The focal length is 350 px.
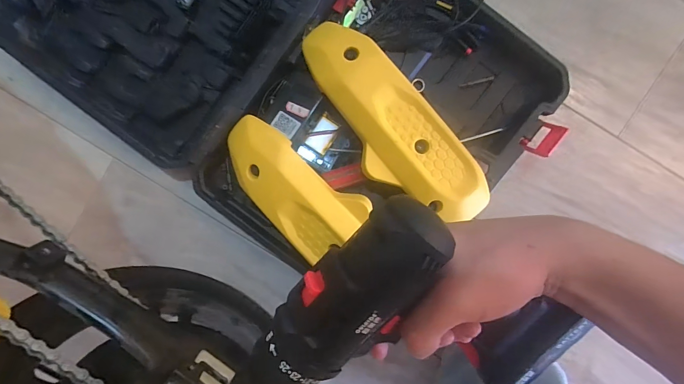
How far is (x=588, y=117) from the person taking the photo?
0.48 meters

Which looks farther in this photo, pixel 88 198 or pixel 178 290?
pixel 88 198

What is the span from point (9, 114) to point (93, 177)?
14.8 centimetres

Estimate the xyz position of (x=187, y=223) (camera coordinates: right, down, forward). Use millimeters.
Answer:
(-225, 46, 509)

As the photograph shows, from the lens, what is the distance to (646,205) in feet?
1.60

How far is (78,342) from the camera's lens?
325 millimetres

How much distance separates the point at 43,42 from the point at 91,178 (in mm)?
190

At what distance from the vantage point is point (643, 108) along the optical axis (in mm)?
472

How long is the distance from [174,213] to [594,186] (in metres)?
0.60

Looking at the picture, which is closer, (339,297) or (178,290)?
(339,297)

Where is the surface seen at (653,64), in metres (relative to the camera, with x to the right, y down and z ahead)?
(0.423, -0.173, 0.473)

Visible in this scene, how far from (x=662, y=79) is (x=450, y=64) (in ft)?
0.93

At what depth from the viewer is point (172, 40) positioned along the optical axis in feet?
1.56

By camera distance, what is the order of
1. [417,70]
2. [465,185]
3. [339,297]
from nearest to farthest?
1. [339,297]
2. [465,185]
3. [417,70]

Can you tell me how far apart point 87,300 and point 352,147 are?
0.32m

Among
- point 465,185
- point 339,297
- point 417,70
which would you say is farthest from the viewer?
point 417,70

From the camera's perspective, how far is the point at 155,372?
0.879 ft

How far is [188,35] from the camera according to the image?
473 mm

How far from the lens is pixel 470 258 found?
19.8cm

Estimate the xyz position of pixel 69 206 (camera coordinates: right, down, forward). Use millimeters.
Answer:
(-405, 21, 519)

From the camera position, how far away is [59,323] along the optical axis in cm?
33.2

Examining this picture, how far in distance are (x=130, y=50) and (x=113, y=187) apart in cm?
19.3

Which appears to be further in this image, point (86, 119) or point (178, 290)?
point (86, 119)
